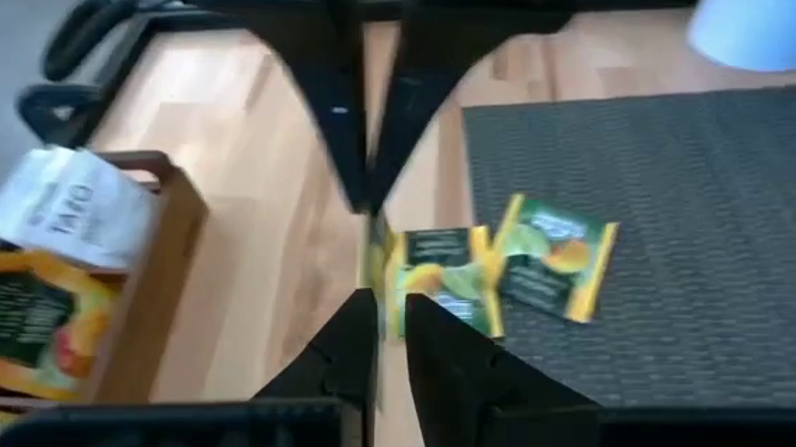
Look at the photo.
What forward distance along the tool axis separates the fingertips from the stray sachet at x=552, y=243 in metres?
roughly 0.172 meters
Does the end effector have to travel left to line up with the stray sachet at x=552, y=243? Reply YES or NO.
NO
